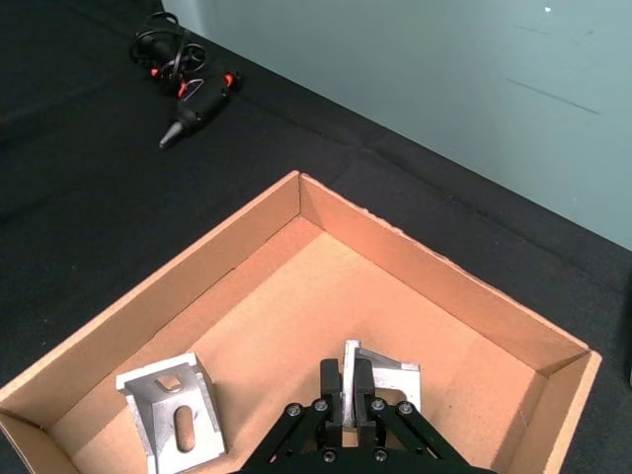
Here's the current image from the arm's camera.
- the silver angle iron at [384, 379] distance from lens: 0.16 m
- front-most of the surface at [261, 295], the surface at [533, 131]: the surface at [261, 295]
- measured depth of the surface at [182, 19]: 0.88 m
